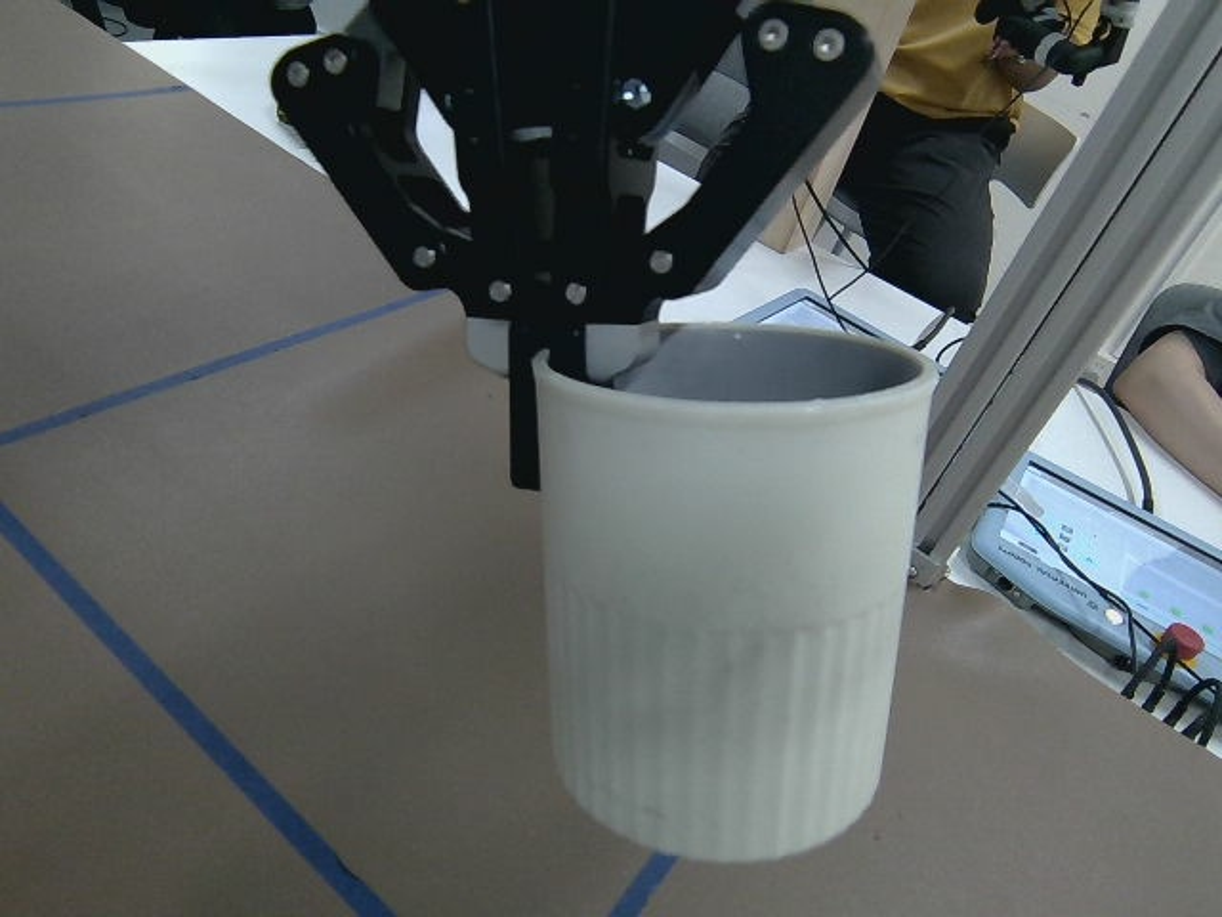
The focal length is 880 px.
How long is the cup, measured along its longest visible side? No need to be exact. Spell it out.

One hundred thirty-five millimetres

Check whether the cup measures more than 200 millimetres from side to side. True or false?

False

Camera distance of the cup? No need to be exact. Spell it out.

One hundred eighty-two millimetres

